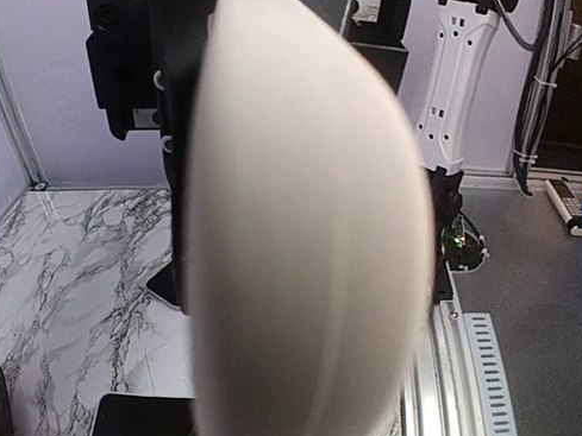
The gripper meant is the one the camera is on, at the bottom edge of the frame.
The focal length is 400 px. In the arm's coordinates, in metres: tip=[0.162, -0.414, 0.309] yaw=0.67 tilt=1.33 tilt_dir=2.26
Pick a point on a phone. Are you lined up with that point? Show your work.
Phone: pixel (136, 429)
Spot straight below the gripper: below the picture
Error right in the picture ≈ -0.137 m
Error up in the picture ≈ 0.114 m
Picture right, in the arm's axes = (cos(yaw), sin(yaw)) = (cos(0.67), sin(0.67)) = (0.784, 0.621)
Picture up, in the arm's axes = (-sin(yaw), cos(yaw)) = (-0.621, 0.784)
Move = error right × picture right + error up × picture up = -0.137 × (0.784, 0.621) + 0.114 × (-0.621, 0.784) = (-0.178, 0.004) m
Goal = tip + move = (0.162, -0.414) + (-0.178, 0.004) = (-0.016, -0.410) m
Length of the move = √((-0.178)² + 0.004²) = 0.178 m
Lined up (within 0.02 m)? 0.178 ≥ 0.02, so no
